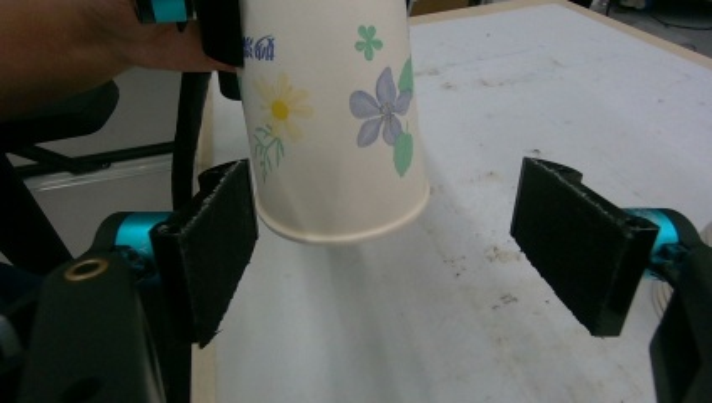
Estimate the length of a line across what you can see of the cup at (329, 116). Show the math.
Actual size ≈ 5.5 cm
Edge pixels: (247, 127), (417, 106)
Size in the image = √((417 - 247)² + (127 - 106)²) = 171 px
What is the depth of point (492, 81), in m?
0.382
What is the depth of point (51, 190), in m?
1.278
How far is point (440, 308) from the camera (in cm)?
20.4
